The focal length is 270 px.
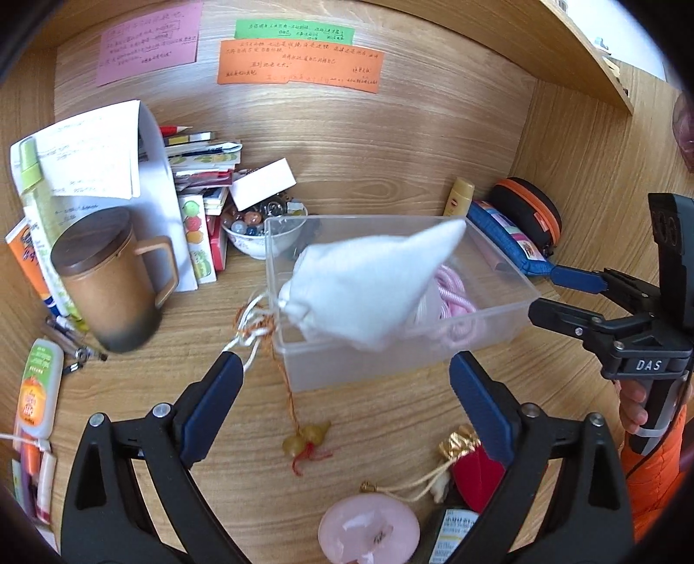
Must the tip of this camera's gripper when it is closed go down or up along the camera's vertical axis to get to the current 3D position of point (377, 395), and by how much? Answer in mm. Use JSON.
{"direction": "down", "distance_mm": 64}

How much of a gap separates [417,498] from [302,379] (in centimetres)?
13.1

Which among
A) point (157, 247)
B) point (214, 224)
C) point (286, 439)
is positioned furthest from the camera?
point (214, 224)

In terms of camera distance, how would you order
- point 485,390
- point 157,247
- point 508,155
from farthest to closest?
point 508,155 → point 157,247 → point 485,390

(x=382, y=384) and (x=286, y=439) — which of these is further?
(x=382, y=384)

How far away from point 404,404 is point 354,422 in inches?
1.84

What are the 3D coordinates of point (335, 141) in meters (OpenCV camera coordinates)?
(-0.016, -0.191, 0.331)

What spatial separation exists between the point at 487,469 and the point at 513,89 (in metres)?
0.550

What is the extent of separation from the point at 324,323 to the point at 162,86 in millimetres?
341

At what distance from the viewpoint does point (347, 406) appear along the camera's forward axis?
0.659 feet

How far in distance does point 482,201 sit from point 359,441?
43.0 centimetres

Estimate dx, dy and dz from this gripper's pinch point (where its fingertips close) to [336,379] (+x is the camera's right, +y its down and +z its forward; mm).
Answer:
(-8, 46, 75)

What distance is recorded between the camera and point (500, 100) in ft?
1.085

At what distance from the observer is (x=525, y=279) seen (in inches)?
9.45

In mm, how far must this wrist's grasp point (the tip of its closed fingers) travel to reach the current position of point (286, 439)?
92

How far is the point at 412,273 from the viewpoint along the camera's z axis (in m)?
0.114

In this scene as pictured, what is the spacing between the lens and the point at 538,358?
25.7 centimetres

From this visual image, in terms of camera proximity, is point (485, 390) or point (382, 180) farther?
point (382, 180)

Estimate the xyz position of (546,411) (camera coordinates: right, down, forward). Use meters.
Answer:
(0.216, 0.141, 0.200)

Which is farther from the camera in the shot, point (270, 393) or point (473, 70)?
point (473, 70)

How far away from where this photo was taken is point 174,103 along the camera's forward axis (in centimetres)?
22.1

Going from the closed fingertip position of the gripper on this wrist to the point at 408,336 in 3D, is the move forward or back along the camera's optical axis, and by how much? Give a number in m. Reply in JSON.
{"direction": "forward", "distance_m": 0.049}

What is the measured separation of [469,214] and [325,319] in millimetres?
395

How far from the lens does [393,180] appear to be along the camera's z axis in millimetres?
398

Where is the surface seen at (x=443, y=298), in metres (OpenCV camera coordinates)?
(0.106, 0.020, 0.279)

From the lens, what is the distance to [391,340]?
0.134 m

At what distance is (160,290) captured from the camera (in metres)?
0.224
